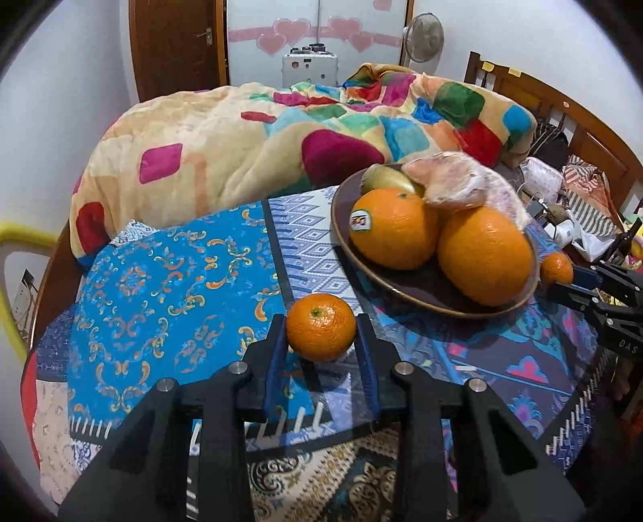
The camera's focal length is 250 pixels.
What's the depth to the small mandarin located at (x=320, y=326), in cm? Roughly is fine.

11 centimetres from the camera.

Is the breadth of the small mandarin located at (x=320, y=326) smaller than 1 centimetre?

no

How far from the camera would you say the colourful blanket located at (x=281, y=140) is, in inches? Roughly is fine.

Roughly 14 inches from the viewpoint.

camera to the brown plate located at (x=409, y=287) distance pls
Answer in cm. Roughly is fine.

It's about 15 centimetres away.

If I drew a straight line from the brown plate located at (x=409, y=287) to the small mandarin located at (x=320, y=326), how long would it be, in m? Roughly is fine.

Roughly 0.07 metres in a straight line.

